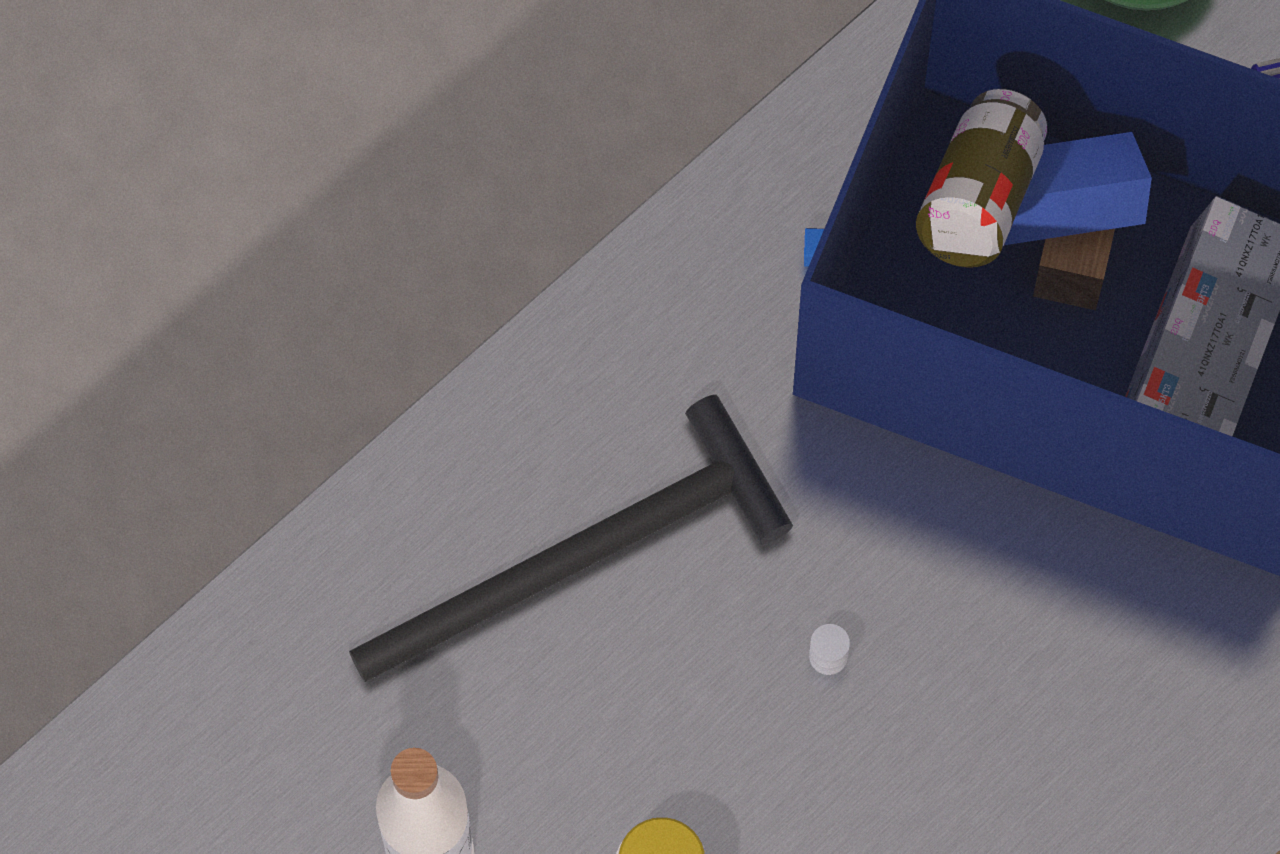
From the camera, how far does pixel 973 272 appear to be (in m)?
3.30

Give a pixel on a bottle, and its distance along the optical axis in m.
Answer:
(423, 808), 2.977 m

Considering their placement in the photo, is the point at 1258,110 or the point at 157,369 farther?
the point at 157,369

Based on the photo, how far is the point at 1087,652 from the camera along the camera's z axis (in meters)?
3.21

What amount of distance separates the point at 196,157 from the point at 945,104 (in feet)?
3.12

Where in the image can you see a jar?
(982, 179)

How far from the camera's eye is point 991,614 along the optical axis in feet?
10.55

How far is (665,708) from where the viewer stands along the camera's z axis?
319.6cm

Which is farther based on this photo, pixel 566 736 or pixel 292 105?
pixel 292 105

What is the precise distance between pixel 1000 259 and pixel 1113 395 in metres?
0.29

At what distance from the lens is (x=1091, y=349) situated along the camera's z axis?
327.9 centimetres

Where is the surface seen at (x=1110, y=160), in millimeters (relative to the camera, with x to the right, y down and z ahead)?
(330, -187, 3207)

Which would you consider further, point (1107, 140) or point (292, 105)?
point (292, 105)

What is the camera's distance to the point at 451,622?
10.473 feet

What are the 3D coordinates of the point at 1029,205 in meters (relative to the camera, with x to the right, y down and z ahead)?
(0.272, -0.155, 3.189)

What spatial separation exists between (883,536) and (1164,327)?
24.7 centimetres

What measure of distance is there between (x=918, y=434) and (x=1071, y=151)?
228 millimetres

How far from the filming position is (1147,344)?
325.5cm

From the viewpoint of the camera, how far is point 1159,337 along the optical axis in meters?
3.21
